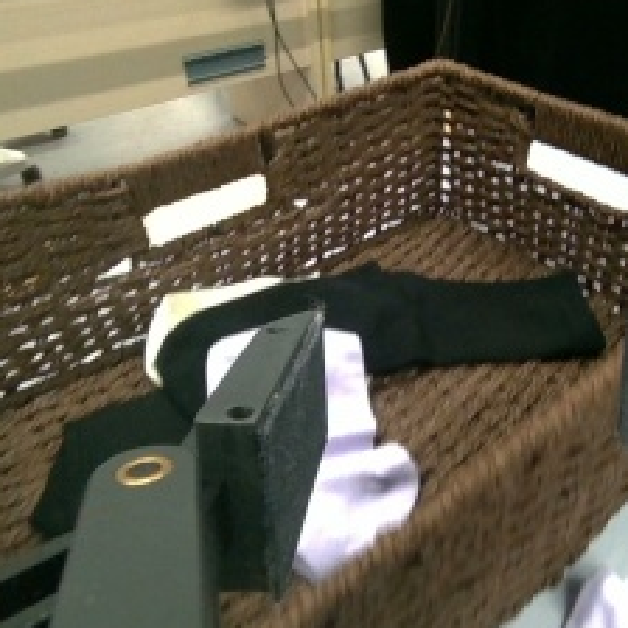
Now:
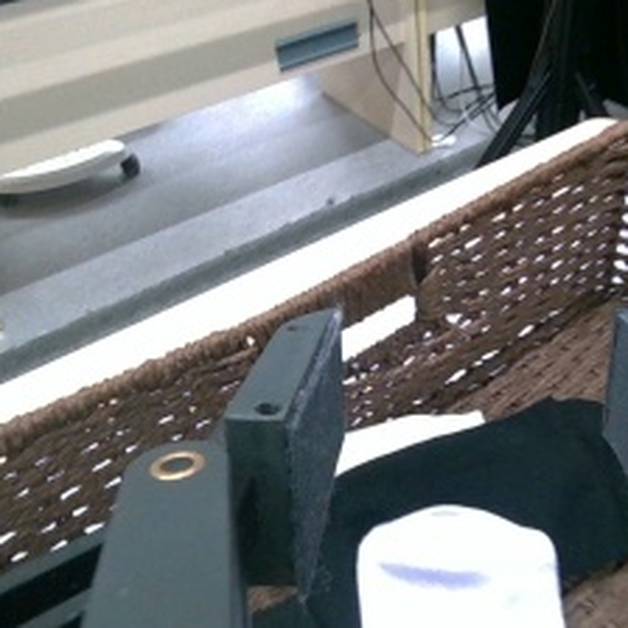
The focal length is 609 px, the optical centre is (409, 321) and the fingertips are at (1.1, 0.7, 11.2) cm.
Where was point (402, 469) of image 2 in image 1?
[250, 306]
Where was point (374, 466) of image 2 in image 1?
[228, 304]
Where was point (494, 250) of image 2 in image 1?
[331, 150]
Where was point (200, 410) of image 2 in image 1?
[79, 239]
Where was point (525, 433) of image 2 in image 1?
[351, 282]
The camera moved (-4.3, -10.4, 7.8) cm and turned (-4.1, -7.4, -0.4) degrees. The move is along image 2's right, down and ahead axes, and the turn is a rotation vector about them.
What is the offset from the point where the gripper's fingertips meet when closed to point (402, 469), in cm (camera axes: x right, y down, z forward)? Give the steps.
Match in image 1: (250, 306)
Lens distortion: small
With the camera's turn undone = (250, 306) rotated by (4.1, 7.4, 0.4) degrees = (332, 262)
Disparity in y = 262 - 469 = -207 px
Pixels from centre = 262 - 321 = -59 px
Depth = (focal length * move down - pixels from centre * move ahead) / disparity = (609 * (-10.4) - (-59) * 7.8) / (-207) = (-6333.6 - (-460.2)) / (-207) = -5873.4 / (-207) = 28.4 cm
Right of the camera = (x - centre x) * depth / focal length = (402 - 409) * 28.4 / 609 = -0.3 cm
Down from the camera = (y - centre y) * depth / focal length = (469 - 321) * 28.4 / 609 = 6.9 cm
From the fingertips = (right, down, depth) - fingertips = (-0.3, 6.9, 28.4) - (1.1, 0.7, 11.2) = (-1.4, 6.2, 17.2) cm
Is that point where the fingertips would close? no
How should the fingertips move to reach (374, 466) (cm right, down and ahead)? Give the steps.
Match in image 1: (228, 304)
Lens distortion: small
With the camera's turn undone = (228, 304) rotated by (4.1, 7.4, 0.4) degrees = (311, 260)
Disparity in y = 260 - 466 = -206 px
Pixels from centre = 260 - 321 = -61 px
Depth = (focal length * move down - pixels from centre * move ahead) / disparity = (609 * (-10.4) - (-61) * 7.8) / (-206) = (-6333.6 - (-475.8)) / (-206) = -5857.8 / (-206) = 28.4 cm
Right of the camera = (x - centre x) * depth / focal length = (374 - 409) * 28.4 / 609 = -1.6 cm
Down from the camera = (y - centre y) * depth / focal length = (466 - 321) * 28.4 / 609 = 6.8 cm
From the fingertips = (right, down, depth) - fingertips = (-1.6, 6.8, 28.4) - (1.1, 0.7, 11.2) = (-2.7, 6.1, 17.2) cm
Is that point where the fingertips would close? no
